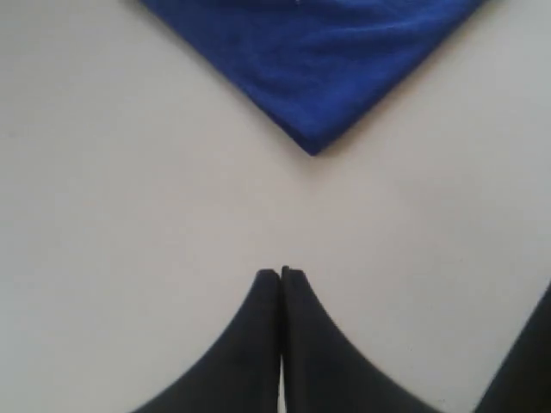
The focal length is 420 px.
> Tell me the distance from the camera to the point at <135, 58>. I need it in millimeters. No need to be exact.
Approximately 366 mm
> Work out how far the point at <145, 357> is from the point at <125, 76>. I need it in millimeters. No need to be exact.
Approximately 224 mm
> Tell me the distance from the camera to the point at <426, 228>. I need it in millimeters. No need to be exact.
Approximately 317 mm
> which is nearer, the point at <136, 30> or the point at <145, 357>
The point at <145, 357>
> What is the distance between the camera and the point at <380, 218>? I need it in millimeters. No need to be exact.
Approximately 320 mm
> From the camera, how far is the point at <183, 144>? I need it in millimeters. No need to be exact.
Approximately 342 mm
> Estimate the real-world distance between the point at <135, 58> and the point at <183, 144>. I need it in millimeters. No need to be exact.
Approximately 93 mm
